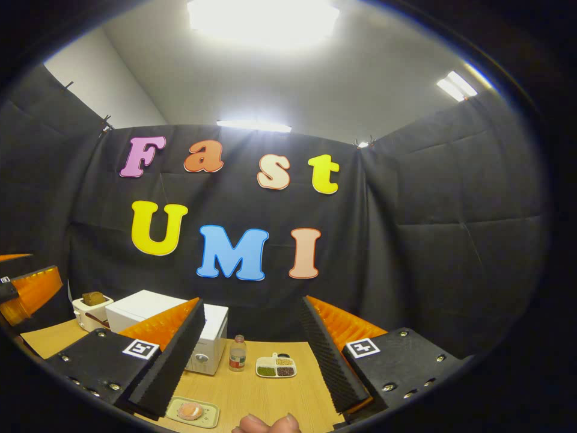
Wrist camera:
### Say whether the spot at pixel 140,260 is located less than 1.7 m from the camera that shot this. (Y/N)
Y

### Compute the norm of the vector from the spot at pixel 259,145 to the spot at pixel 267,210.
About 0.467 m, straight-line.

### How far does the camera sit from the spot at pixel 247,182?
It's 0.983 m away.

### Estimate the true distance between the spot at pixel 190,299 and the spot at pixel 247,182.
~0.743 m

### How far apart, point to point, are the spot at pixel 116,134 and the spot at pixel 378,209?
They're about 1.786 m apart.

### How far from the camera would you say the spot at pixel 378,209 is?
It's 0.982 m away.

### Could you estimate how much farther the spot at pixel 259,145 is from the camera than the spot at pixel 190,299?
Estimated 0.322 m.

